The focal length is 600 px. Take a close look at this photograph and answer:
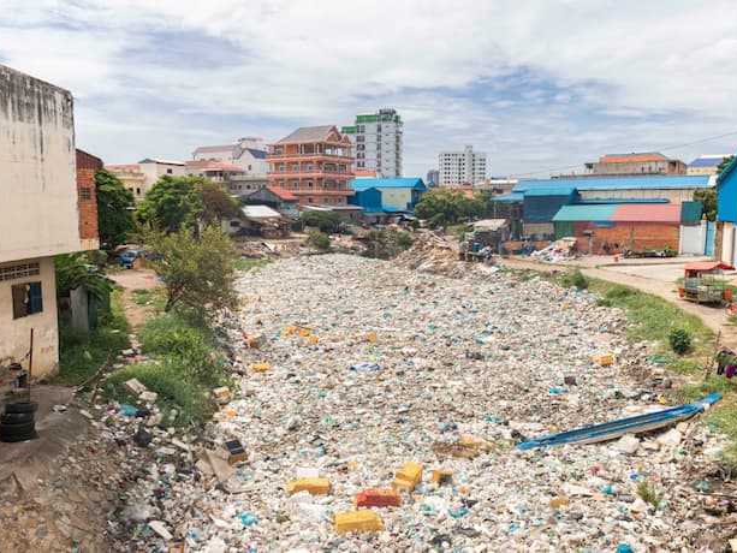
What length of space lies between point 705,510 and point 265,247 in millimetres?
38416

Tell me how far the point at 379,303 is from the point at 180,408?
14.7 metres

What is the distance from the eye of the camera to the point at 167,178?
38.5 meters

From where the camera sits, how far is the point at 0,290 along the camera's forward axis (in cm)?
1009

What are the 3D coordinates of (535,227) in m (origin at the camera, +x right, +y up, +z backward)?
(12.33, 3.59, -44.26)

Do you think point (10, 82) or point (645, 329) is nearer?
point (10, 82)

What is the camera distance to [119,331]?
15228 millimetres

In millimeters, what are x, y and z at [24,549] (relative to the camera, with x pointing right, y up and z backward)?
(-3665, -2915, -6387)

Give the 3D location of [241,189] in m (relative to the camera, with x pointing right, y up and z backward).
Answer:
(-13.21, 9.03, -62.11)

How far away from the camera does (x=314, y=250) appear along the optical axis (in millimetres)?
46339

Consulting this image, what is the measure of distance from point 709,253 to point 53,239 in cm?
3385

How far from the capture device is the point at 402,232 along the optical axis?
180 feet

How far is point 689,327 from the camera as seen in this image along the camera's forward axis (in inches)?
631

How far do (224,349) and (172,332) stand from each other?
2.10 metres

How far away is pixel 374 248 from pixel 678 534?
1723 inches

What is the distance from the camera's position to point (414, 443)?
1069cm

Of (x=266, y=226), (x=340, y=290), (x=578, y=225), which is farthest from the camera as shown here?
(x=266, y=226)

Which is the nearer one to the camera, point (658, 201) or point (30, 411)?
point (30, 411)

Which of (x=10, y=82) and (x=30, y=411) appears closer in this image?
(x=30, y=411)

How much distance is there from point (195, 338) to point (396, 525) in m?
8.42

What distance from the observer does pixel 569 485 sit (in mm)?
8878

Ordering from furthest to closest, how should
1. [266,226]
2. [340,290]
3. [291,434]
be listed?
[266,226]
[340,290]
[291,434]

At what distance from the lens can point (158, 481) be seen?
8.81 meters
